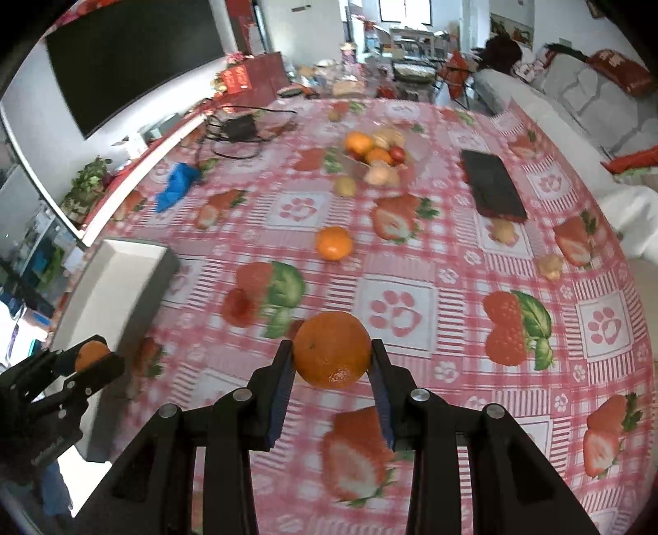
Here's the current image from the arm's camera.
- How wide is the round orange at pixel (332, 342), so I know how far to open the claw in mm? Tell me briefly.
- 34 mm, roughly.
- The round orange at pixel (332, 342) is how far from the camera in mm? Tell me briefly.
- Roughly 102 mm.
- how far between the phone at pixel (496, 196) and the blue cloth at pixel (184, 173)
(Unit: mm) Tell me briefly.
- About 499 mm, straight-line.
